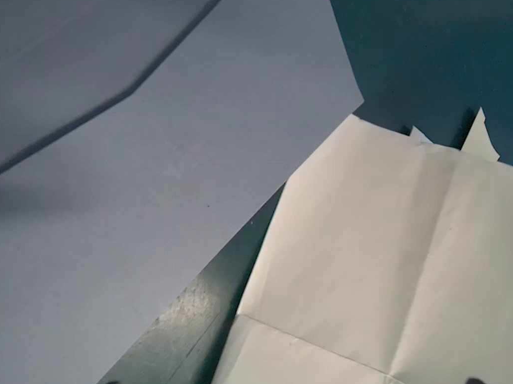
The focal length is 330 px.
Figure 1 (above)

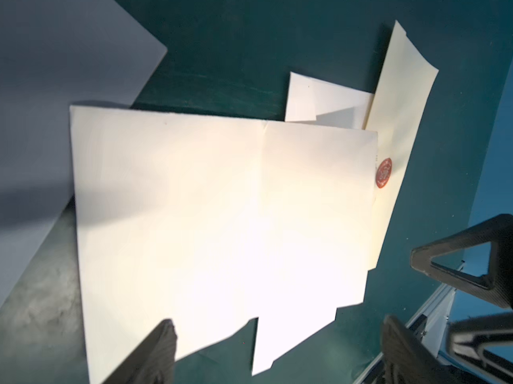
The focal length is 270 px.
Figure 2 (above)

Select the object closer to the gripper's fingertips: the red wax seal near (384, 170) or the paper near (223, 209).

The paper.

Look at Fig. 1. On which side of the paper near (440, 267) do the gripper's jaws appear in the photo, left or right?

Left.

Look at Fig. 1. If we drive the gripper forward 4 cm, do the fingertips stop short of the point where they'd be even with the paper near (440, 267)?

Yes.

